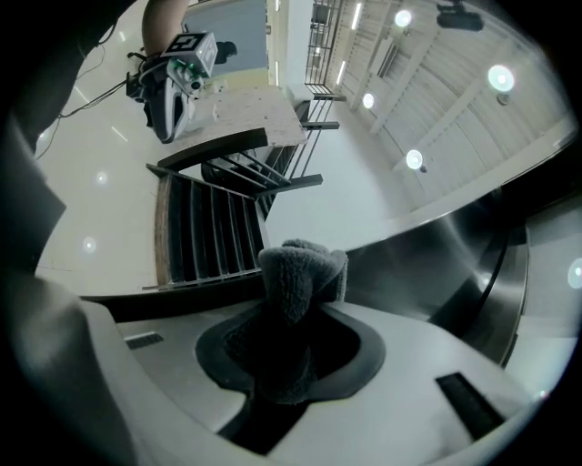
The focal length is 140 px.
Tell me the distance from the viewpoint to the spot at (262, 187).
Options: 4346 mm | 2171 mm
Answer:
2171 mm
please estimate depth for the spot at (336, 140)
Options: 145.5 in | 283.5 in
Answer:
145.5 in
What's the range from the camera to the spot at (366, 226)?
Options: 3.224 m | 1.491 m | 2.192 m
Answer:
3.224 m
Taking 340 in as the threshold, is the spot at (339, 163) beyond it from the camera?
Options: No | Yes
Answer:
No
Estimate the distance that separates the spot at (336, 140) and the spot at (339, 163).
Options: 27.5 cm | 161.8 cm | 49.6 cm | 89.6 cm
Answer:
89.6 cm
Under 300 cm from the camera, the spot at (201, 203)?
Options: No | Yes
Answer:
Yes
